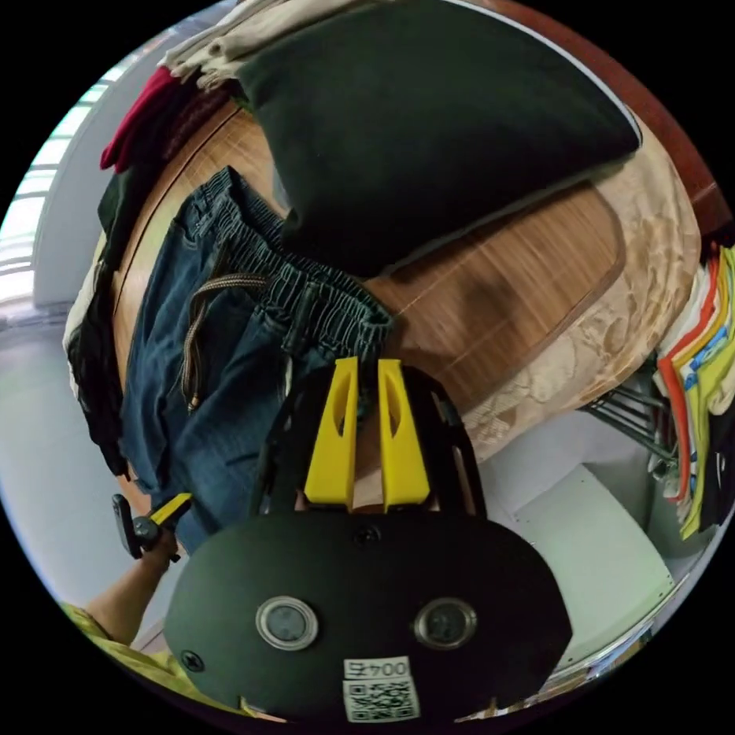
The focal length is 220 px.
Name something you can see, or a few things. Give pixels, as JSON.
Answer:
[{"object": "black cushion", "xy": [433, 121]}]

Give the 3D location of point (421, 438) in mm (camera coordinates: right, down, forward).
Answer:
(19, 25, 75)

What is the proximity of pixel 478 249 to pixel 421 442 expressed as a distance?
0.587 feet

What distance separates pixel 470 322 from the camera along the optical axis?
6.94 inches

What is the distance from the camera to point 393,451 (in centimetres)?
7.1

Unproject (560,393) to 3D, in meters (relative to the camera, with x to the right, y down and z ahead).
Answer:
(0.186, 0.025, 0.162)

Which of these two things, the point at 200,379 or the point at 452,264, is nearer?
the point at 452,264

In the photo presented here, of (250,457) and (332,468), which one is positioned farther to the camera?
(250,457)

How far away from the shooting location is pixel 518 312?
0.164 meters

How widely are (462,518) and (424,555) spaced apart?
0.045 ft

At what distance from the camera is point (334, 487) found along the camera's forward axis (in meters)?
0.061

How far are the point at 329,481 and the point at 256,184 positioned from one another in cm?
33.3

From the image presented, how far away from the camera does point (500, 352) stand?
0.567ft

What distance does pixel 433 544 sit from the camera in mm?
41

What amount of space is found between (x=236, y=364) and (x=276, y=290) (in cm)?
9.5

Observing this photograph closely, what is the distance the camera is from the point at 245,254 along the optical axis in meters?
0.195

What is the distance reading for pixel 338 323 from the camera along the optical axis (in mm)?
187
